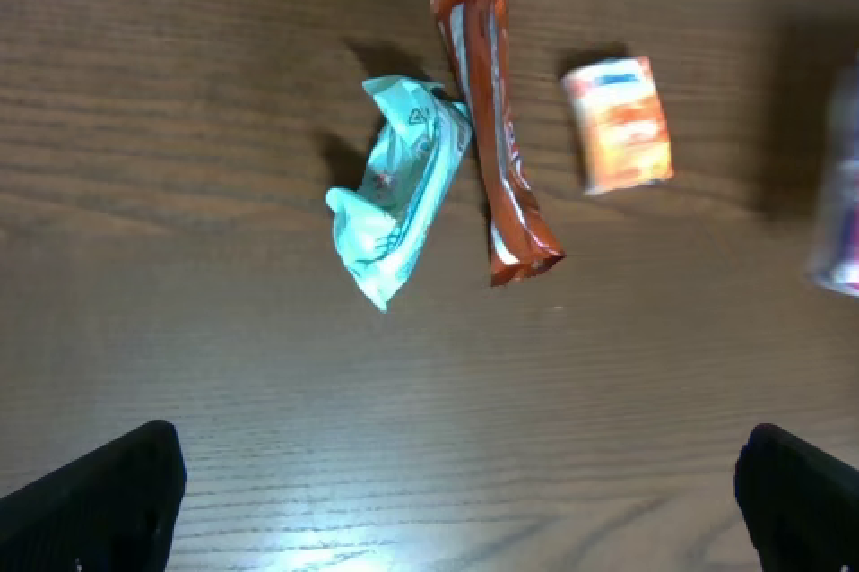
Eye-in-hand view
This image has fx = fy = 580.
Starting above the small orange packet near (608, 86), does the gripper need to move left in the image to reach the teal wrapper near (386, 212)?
yes
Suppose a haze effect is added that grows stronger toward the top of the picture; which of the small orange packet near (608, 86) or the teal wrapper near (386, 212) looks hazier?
the small orange packet
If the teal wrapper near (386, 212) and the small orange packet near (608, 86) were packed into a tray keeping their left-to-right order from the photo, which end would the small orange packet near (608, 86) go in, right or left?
right
